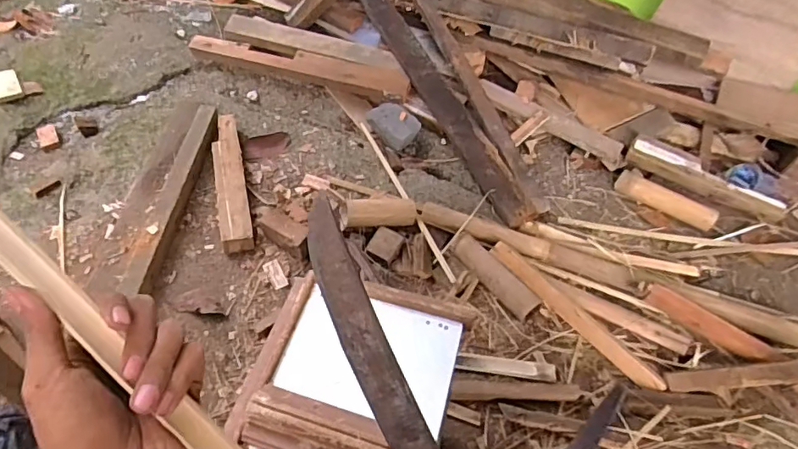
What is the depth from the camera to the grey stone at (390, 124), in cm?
120.9
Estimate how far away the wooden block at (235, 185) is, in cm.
109.4
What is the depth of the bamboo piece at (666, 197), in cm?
108.4
